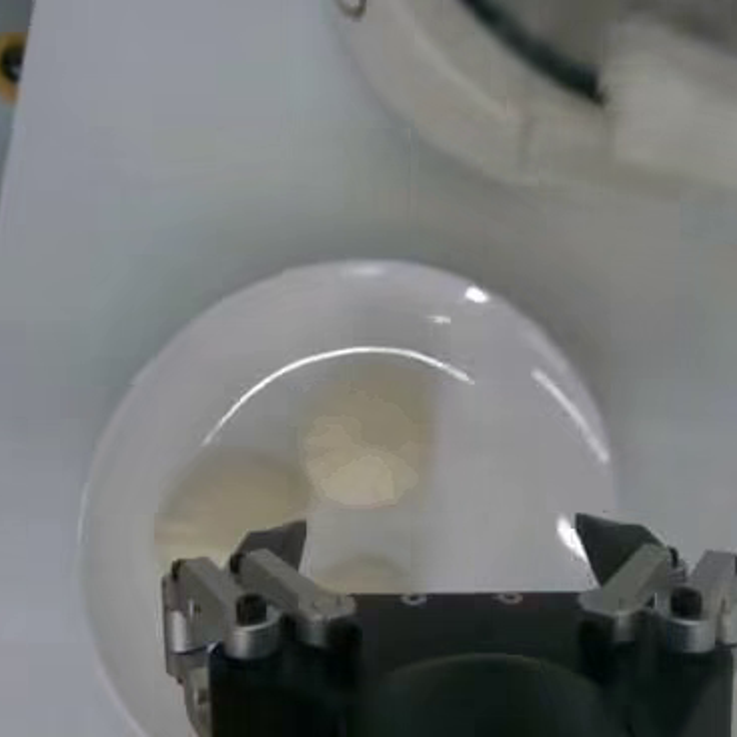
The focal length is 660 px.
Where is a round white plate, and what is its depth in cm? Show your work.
Location: (373, 349)
Edges: (80, 561), (578, 377)
Apparent span = sqrt((578 - 80)**2 + (561 - 377)**2) = 531 px
Actual span ~ 29.6 cm
Depth = focal length * actual span / apparent span = 660 * 29.6 / 531 = 36.8 cm
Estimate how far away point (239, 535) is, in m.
0.38
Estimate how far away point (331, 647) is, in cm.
15.0
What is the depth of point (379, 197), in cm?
39.6
